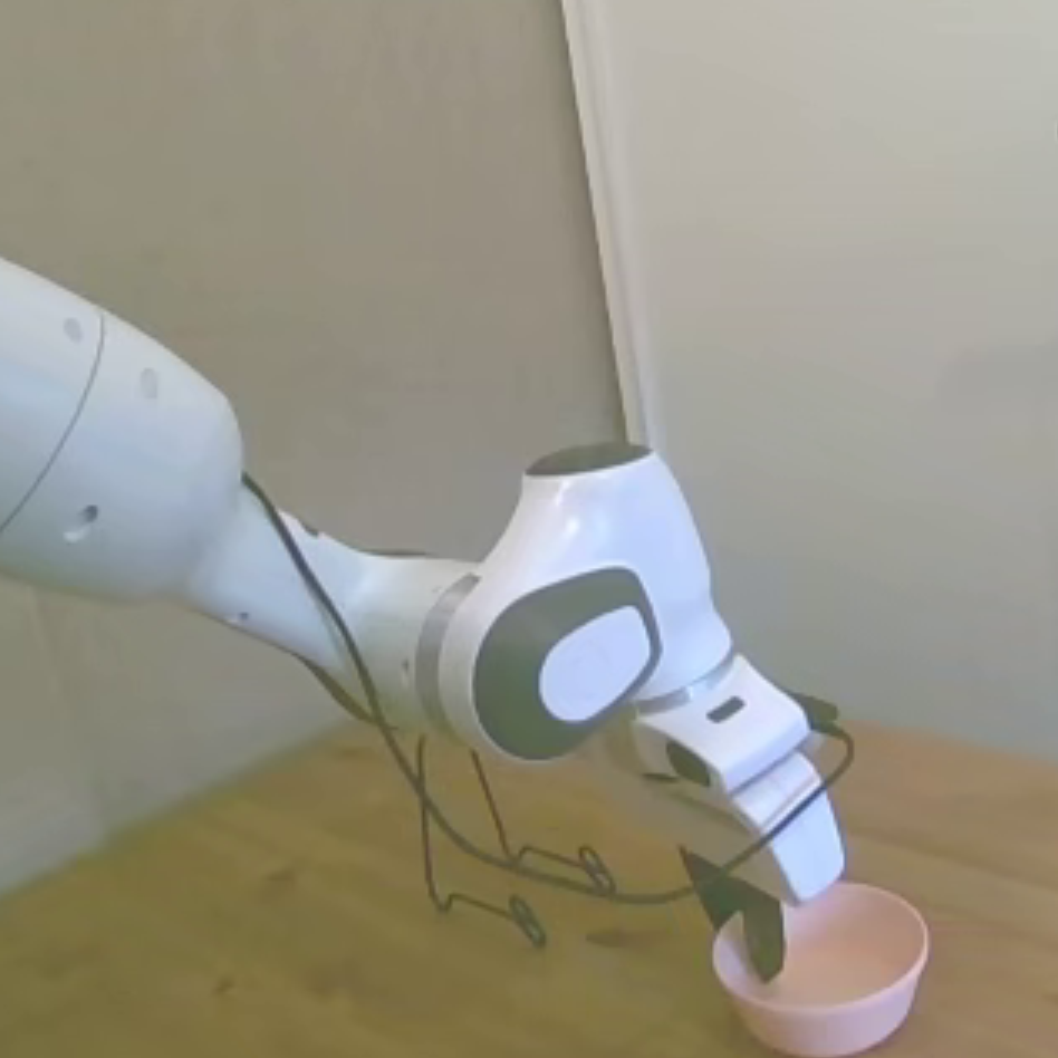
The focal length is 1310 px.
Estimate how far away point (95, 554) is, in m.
0.480
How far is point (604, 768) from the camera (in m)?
0.830
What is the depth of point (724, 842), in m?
0.735
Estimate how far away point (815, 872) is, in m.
0.693
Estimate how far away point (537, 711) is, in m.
0.618
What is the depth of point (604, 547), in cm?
66.2
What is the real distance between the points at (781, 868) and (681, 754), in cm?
7.9
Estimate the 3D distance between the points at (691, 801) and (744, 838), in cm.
5.0
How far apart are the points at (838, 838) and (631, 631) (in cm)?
16.6
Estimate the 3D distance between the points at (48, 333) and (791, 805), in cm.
41.5
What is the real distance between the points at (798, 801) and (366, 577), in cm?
25.6
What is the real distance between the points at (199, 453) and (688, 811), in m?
0.372
